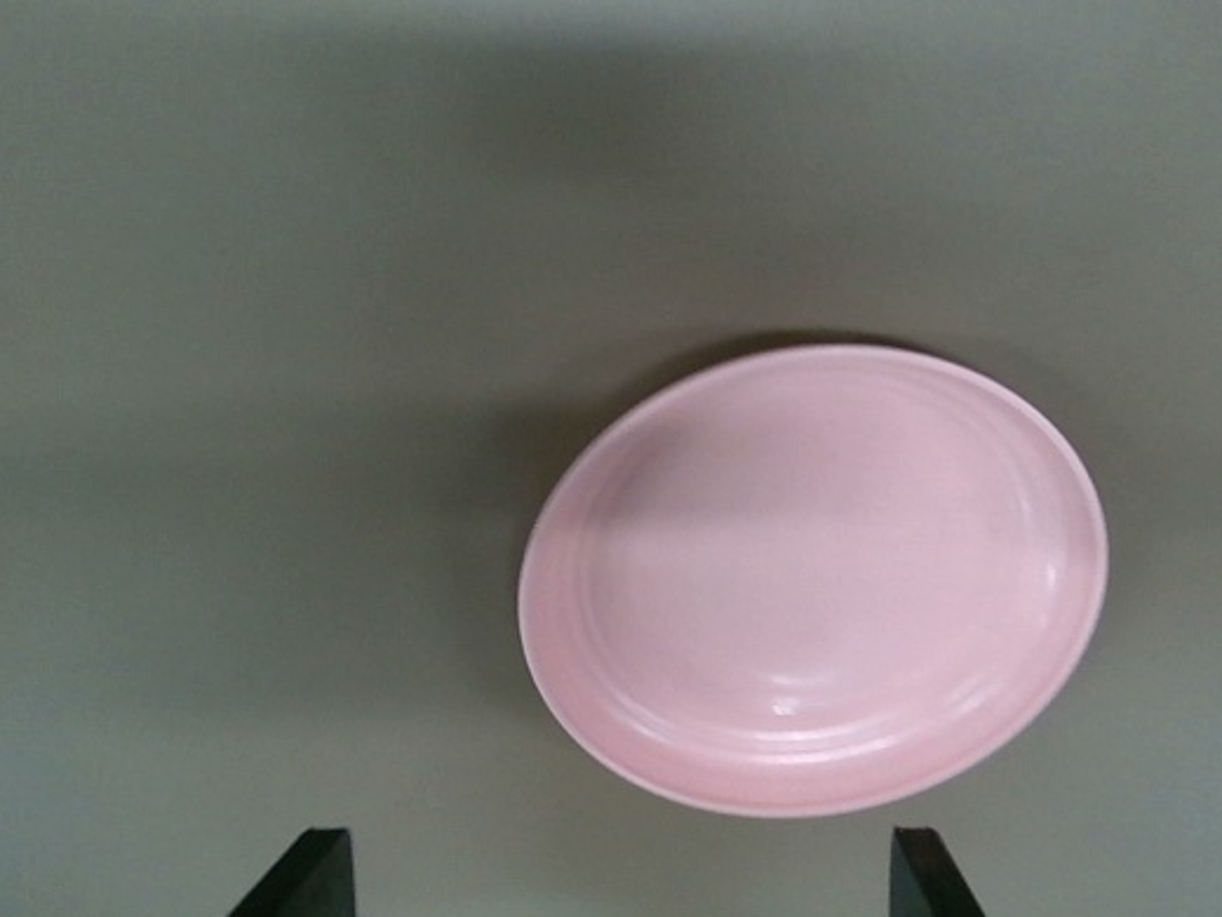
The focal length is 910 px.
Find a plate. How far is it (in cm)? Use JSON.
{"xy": [811, 579], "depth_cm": 32.5}
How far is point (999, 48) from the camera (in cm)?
24.0
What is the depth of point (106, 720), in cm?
34.7
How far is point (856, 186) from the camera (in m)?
0.257
